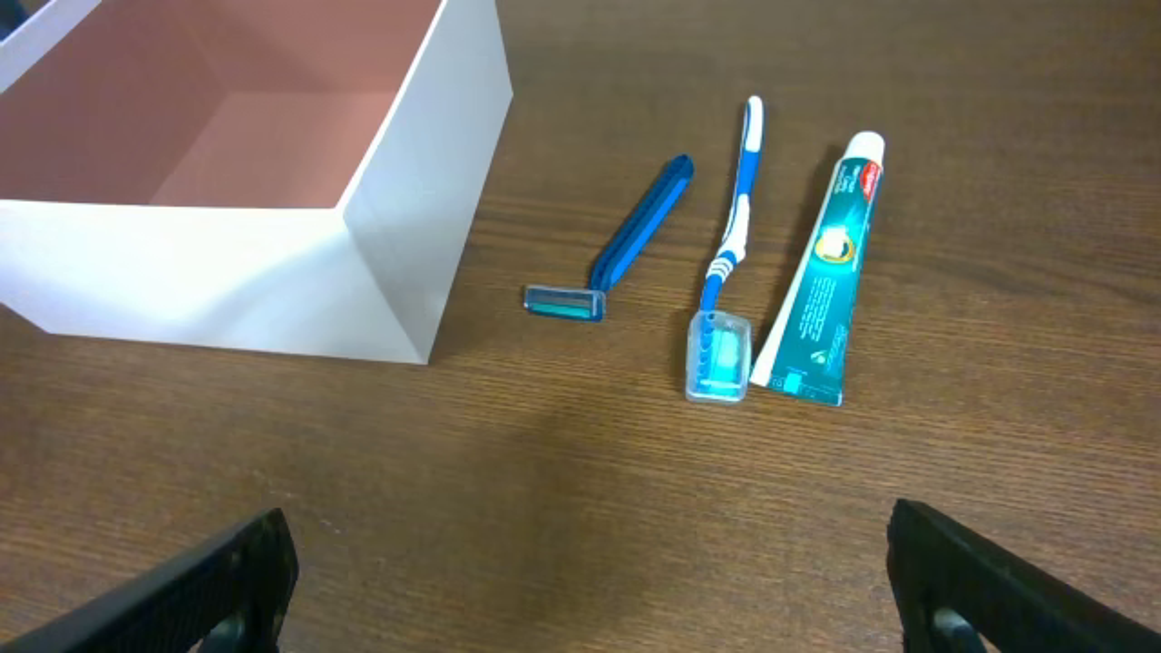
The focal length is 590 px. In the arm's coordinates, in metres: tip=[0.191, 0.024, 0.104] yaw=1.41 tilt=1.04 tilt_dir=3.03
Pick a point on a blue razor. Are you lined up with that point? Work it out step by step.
Blue razor: pixel (557, 302)
Going straight down, the gripper lands at: (600, 636)
Offset right in the picture ≈ -0.016 m
Offset up in the picture ≈ 0.131 m
Picture right, in the arm's axes = (cos(yaw), sin(yaw)) = (cos(1.41), sin(1.41)) = (0.160, 0.987)
Picture up, in the arm's axes = (-sin(yaw), cos(yaw)) = (-0.987, 0.160)
Move = offset right × picture right + offset up × picture up = -0.016 × (0.160, 0.987) + 0.131 × (-0.987, 0.160) = (-0.132, 0.005) m
Target = tip + move = (0.191, 0.024) + (-0.132, 0.005) = (0.059, 0.029) m
Distance to move = √((-0.132)² + 0.005²) = 0.132 m
Lined up (within 0.02 m)? 0.132 ≥ 0.02, so no
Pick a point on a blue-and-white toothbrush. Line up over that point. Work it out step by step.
Blue-and-white toothbrush: pixel (715, 354)
Going straight down, the gripper lands at: (600, 636)
Offset right in the picture ≈ 0.047 m
Offset up in the picture ≈ 0.098 m
Picture right, in the arm's axes = (cos(yaw), sin(yaw)) = (cos(1.41), sin(1.41)) = (0.160, 0.987)
Picture up, in the arm's axes = (-sin(yaw), cos(yaw)) = (-0.987, 0.160)
Move = offset right × picture right + offset up × picture up = 0.047 × (0.160, 0.987) + 0.098 × (-0.987, 0.160) = (-0.089, 0.062) m
Target = tip + move = (0.191, 0.024) + (-0.089, 0.062) = (0.102, 0.086) m
Distance to move = √((-0.089)² + 0.062²) = 0.108 m
Lined up before moving (within 0.02 m)? 0.108 ≥ 0.02, so no
